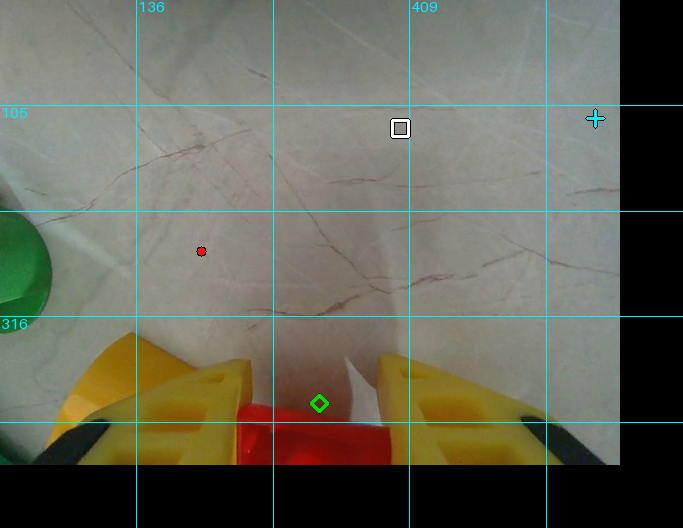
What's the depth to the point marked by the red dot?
About 0.10 meters
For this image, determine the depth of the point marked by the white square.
About 0.09 meters
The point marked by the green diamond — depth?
About 0.10 meters
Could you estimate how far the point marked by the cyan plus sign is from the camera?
About 0.08 meters
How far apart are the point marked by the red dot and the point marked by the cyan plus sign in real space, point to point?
About 0.10 meters
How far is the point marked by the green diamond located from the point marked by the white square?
About 0.07 meters
